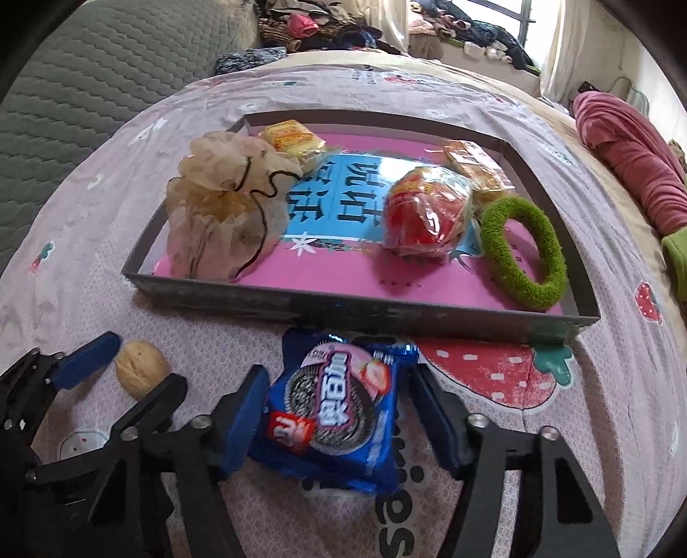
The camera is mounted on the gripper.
The blue cookie packet at 333,412 and pixel 269,178 sit about 5 in from each other.
Relative to the camera, pixel 269,178 sits at a depth of 5 in.
Of the tray at 344,307 and the blue cookie packet at 333,412, the one in front from the camera's view is the blue cookie packet.
